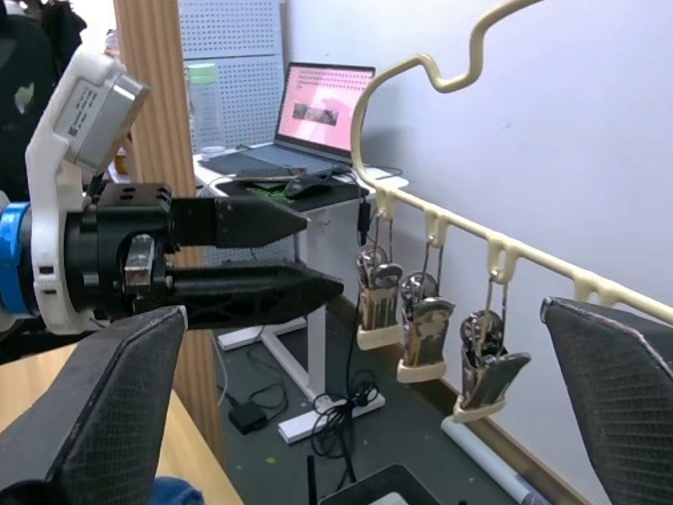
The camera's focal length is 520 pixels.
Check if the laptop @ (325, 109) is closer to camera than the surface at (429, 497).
no
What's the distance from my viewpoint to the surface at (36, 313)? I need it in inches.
about 8.3 in
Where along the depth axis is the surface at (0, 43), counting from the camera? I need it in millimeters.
about 956 mm
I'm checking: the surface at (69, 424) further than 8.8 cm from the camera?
no
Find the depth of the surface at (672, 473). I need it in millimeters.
about 69 mm
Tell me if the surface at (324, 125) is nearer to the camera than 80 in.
yes
